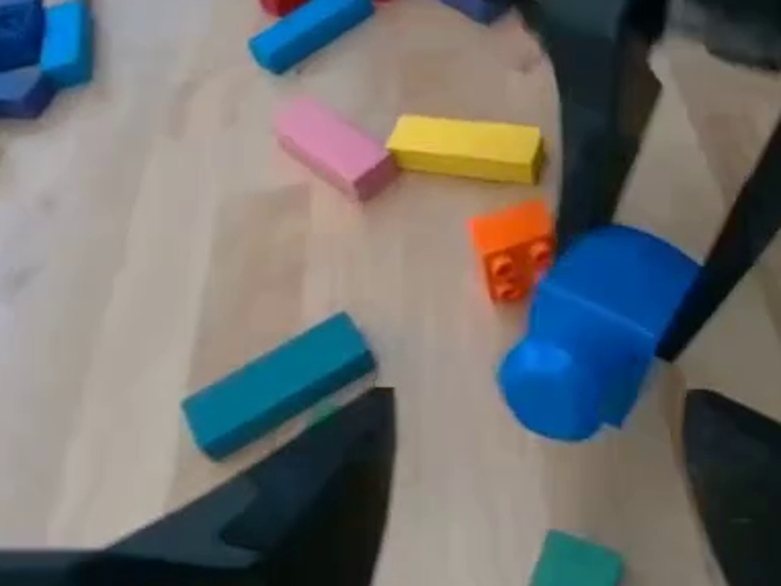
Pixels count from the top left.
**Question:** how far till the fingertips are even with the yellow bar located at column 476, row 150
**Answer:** Close to 0.217 meters.

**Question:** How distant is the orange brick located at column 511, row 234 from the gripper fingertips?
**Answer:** I estimate 0.154 meters.

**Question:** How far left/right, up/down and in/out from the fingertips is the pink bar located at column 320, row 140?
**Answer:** 0.089 meters to the left, 0.024 meters up and 0.238 meters forward to reach the pink bar located at column 320, row 140.

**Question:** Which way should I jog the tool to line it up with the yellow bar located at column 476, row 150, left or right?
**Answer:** It's left for the yellow bar located at column 476, row 150.

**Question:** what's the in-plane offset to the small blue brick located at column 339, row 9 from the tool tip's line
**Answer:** 0.093 meters to the left and 0.091 meters up, then it's aligned.

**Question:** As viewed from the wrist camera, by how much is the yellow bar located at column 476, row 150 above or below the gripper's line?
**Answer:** It's 0.021 meters up.

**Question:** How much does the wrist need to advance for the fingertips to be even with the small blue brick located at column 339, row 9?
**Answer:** The small blue brick located at column 339, row 9: 0.327 meters.

